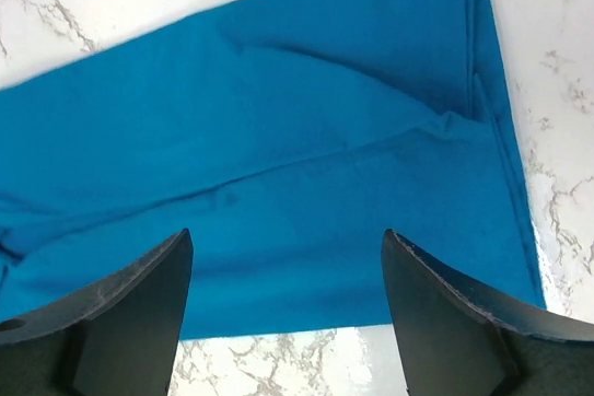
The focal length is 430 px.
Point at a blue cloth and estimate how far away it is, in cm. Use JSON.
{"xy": [311, 116], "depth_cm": 26.3}
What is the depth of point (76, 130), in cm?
33.8
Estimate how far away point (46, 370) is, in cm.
6.1
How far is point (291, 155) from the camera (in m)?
0.272
